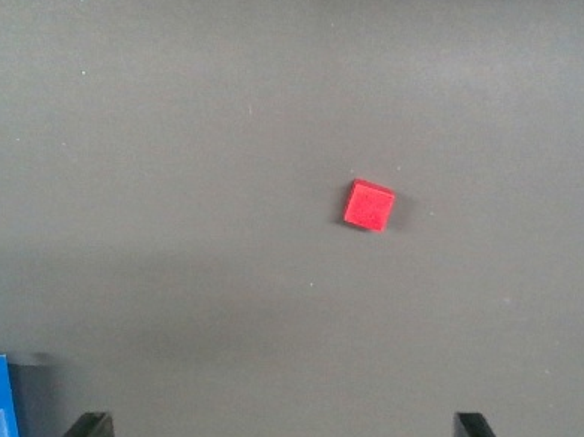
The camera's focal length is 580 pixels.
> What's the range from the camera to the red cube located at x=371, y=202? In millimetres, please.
537 mm
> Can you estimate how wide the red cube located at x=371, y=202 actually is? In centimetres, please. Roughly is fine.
4 cm
